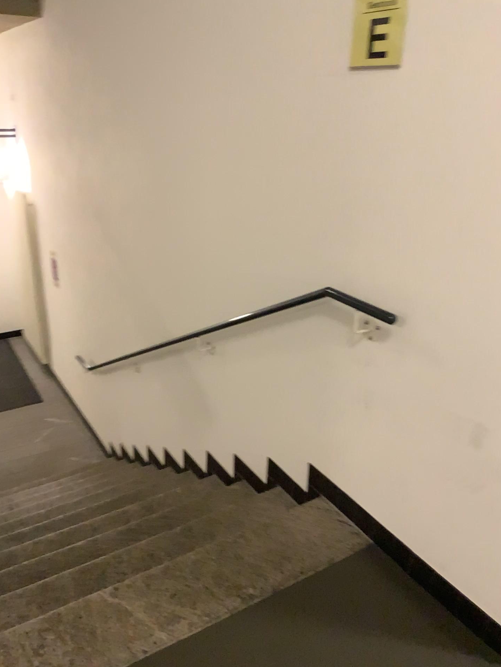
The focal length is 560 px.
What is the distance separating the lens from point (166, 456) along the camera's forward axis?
3.73 m

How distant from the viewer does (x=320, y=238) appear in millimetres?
2019

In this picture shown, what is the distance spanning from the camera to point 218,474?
306 cm

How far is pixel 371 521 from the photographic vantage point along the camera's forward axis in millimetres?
2060

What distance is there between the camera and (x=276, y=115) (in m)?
2.12

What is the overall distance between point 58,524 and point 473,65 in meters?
2.71

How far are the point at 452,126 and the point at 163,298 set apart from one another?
2226 millimetres

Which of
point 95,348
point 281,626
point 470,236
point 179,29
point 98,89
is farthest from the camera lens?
point 95,348

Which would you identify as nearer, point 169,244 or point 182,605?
point 182,605

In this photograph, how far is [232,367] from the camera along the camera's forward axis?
2.78 meters

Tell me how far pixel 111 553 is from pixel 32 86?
397 cm

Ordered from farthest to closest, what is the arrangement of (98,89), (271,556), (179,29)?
(98,89), (179,29), (271,556)

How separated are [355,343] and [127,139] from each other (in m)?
2.29

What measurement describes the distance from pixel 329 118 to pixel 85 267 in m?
2.78

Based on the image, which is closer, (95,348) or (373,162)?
(373,162)

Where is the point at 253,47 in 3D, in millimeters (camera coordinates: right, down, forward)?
(10, -1101, 2131)

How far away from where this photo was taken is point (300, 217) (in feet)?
6.91

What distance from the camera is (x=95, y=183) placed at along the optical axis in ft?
12.6

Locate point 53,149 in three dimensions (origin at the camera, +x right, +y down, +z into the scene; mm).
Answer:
(-1589, -1485, 4480)

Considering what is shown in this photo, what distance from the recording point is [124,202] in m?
3.68

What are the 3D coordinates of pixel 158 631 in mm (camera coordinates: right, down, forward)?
(-273, 886, 1667)

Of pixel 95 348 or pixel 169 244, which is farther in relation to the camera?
pixel 95 348

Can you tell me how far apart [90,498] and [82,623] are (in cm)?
171
